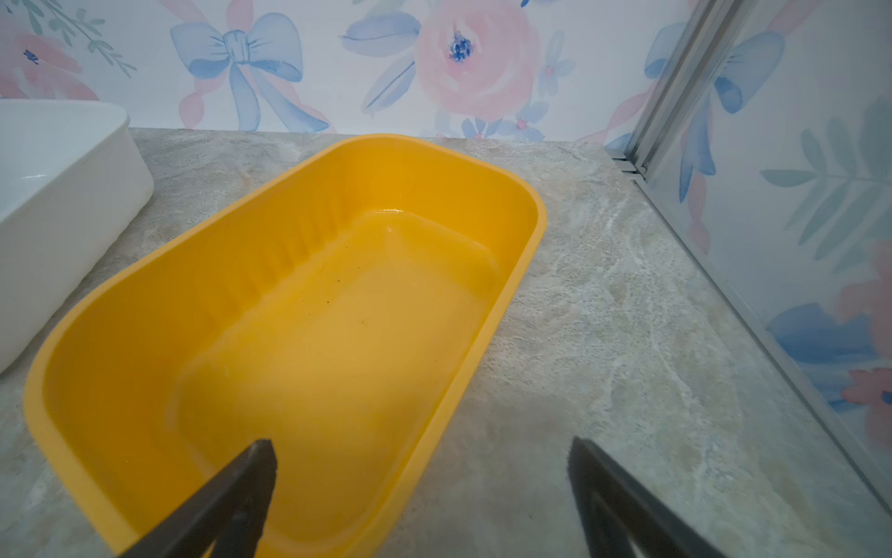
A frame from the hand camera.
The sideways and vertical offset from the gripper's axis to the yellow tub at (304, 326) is 7.6 cm to the left and 3.2 cm down.
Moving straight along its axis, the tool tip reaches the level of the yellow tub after 11.1 cm.
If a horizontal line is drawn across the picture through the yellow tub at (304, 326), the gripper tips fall below it.
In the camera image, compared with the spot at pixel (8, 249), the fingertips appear lower.
